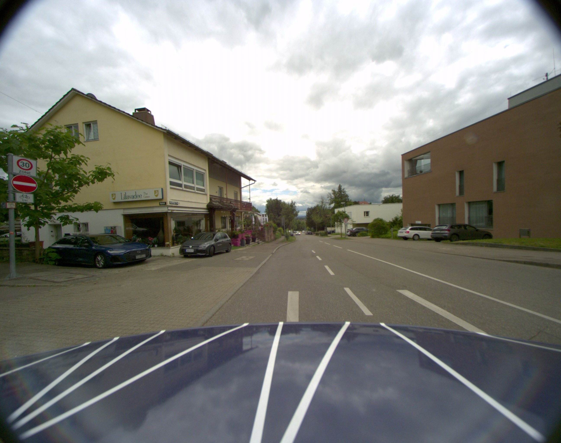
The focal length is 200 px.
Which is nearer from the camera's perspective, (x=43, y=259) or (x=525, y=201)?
(x=43, y=259)

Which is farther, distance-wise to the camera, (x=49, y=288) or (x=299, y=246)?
(x=299, y=246)

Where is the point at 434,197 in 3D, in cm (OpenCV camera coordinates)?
(1764, -301, 2280)

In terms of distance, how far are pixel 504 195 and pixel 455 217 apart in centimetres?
482

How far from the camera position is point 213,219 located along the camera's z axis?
15493 mm

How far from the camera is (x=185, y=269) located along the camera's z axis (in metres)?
8.39

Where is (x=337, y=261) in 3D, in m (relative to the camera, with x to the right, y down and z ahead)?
(2.65, 1.81, 9.39)

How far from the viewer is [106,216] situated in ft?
39.3

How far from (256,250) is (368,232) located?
2558cm

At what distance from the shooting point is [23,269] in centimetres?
782

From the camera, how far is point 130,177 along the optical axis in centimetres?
1148

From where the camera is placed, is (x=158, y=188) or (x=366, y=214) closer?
(x=158, y=188)

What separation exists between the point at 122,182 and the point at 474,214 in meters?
29.3

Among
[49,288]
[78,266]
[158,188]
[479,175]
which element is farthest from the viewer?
[479,175]

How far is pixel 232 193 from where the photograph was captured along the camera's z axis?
75.9 ft

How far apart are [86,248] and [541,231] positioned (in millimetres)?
28071

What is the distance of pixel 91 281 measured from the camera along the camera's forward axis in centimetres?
661

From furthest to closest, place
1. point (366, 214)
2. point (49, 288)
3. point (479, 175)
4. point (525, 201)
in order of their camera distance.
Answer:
point (366, 214)
point (479, 175)
point (525, 201)
point (49, 288)

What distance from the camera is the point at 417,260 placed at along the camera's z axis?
30.5 feet

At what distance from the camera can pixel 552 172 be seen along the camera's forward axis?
45.4 feet

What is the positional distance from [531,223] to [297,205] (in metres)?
23.7

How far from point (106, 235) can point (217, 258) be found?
6.79 m

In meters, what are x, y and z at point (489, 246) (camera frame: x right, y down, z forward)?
(12.34, 1.32, 11.67)
